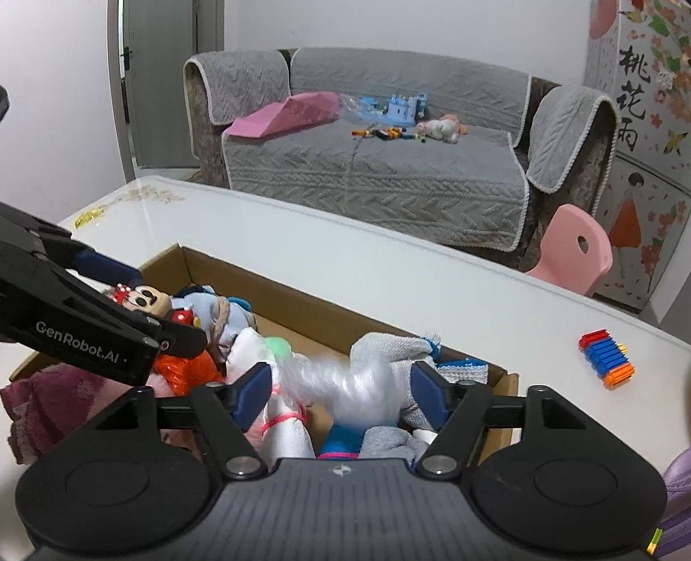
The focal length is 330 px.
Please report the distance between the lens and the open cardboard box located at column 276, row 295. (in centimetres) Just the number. 26.8
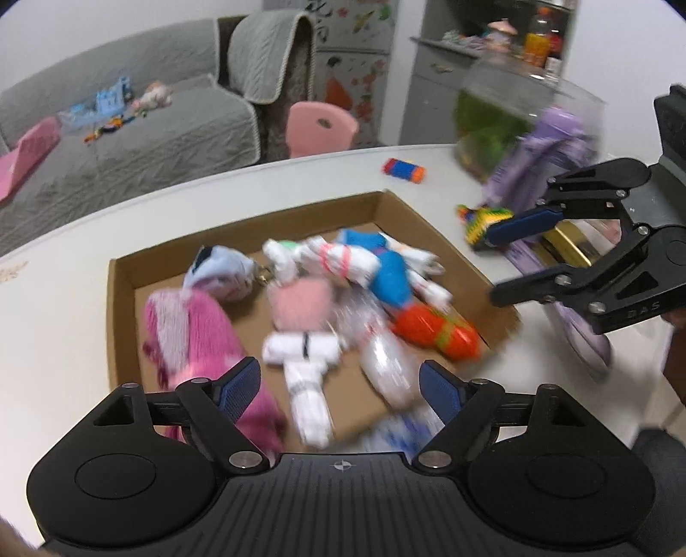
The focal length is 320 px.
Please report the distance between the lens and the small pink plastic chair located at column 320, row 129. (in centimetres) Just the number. 80.4
